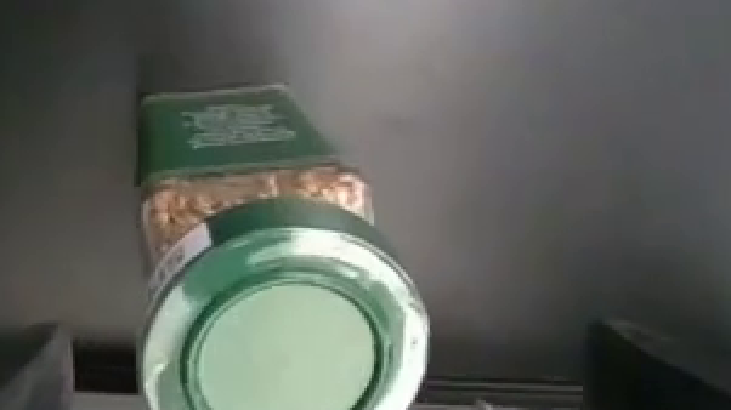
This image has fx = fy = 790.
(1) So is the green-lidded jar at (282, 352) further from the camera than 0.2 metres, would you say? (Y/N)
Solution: N
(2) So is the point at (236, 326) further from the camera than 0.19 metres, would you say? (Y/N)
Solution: N
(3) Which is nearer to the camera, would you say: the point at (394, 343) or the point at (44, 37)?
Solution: point at (394, 343)
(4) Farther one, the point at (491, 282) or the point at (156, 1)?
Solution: point at (491, 282)
